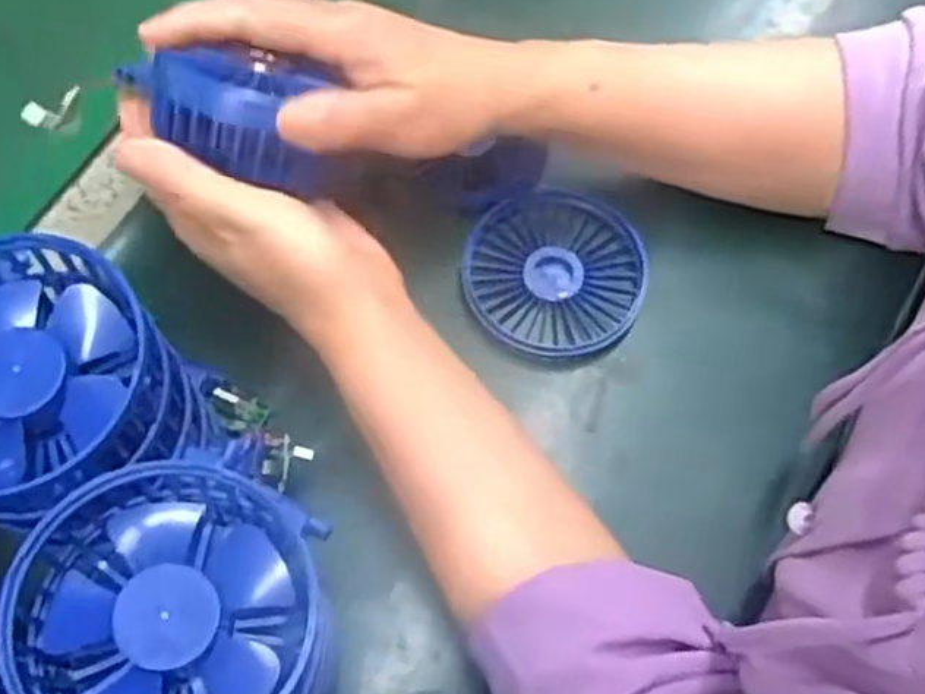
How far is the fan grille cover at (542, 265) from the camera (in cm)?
46.4
